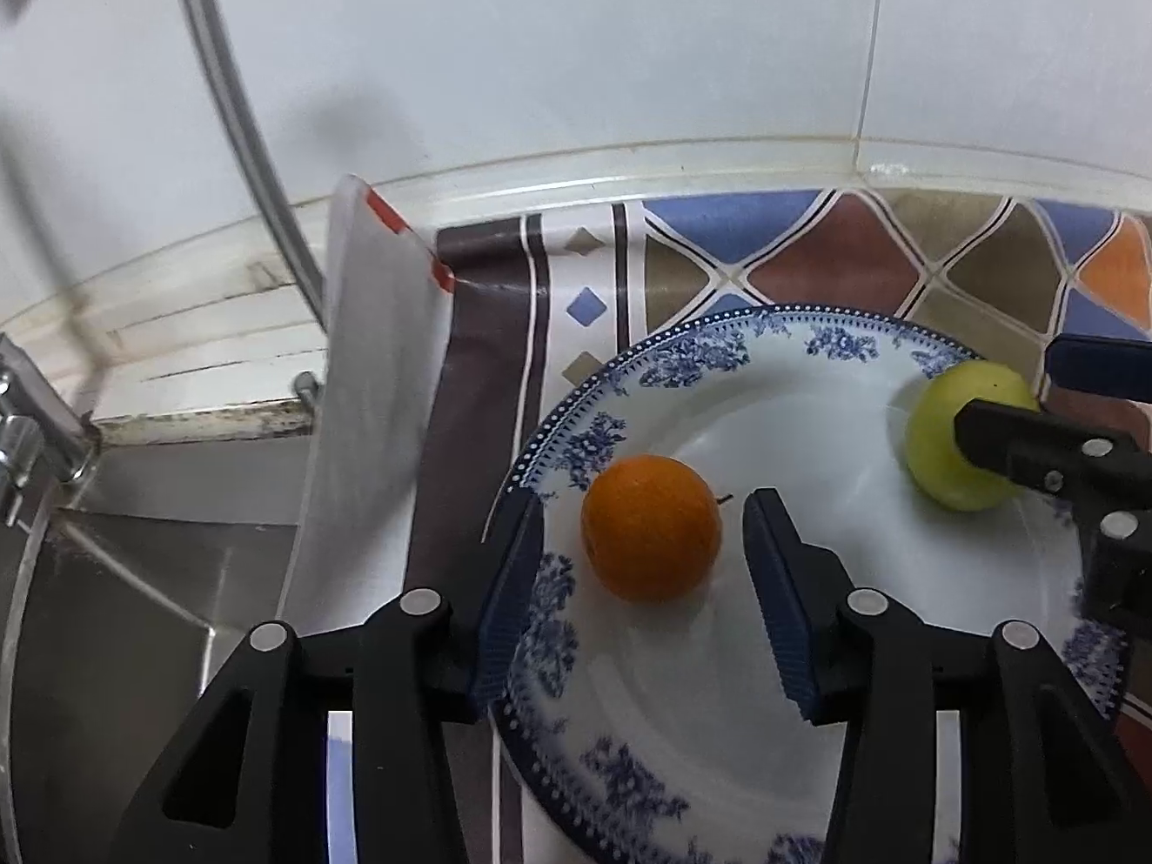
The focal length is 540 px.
vertically in the picture, does the big orange at x=651, y=522 go down or up to reach the plate at x=651, y=726?
=> Down.
Direction check: does moving the plate at x=651, y=726 to the large yellow-green fruit at x=941, y=472 mean going left or right in the image?
=> Right.
Someone wants to drag the large yellow-green fruit at x=941, y=472 to the big orange at x=651, y=522. Do they drag it right or left in the picture?
=> Left.
If the gripper fingers can only open to 0.06 m, is the big orange at x=651, y=522 too wide to fit between them? True or false?
=> False.
quick one: in the image, would the plate at x=651, y=726 go down or up to get to the large yellow-green fruit at x=941, y=472?
=> Up.
